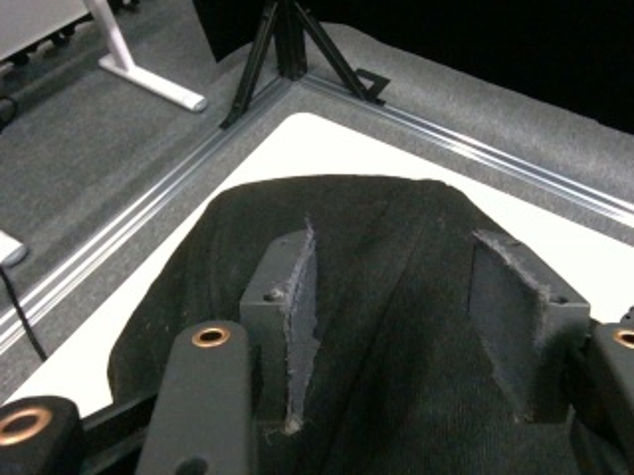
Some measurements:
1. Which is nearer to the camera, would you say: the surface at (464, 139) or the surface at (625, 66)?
surface at (625, 66)
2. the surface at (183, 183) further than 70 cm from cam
Yes
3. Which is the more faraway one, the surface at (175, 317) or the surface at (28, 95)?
surface at (28, 95)
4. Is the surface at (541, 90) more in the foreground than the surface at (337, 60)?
Yes
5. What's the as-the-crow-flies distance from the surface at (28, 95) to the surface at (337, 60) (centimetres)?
116
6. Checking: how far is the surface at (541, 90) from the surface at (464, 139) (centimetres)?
29
